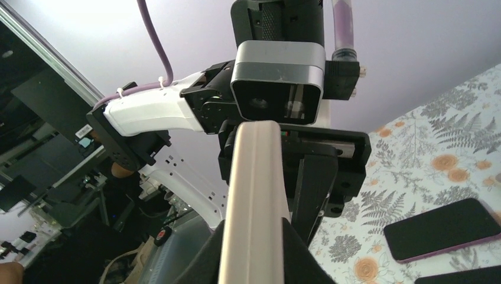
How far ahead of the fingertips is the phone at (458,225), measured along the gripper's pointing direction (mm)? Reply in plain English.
Ignoring sideways offset, the phone at (458,225) is ahead of the fingertips along the approach axis by 226 mm.
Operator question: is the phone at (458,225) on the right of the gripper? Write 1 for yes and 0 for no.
1
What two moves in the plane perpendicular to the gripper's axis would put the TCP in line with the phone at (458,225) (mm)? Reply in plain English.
To center the phone at (458,225) on the tool axis, the gripper moves 303 mm right and 200 mm down.
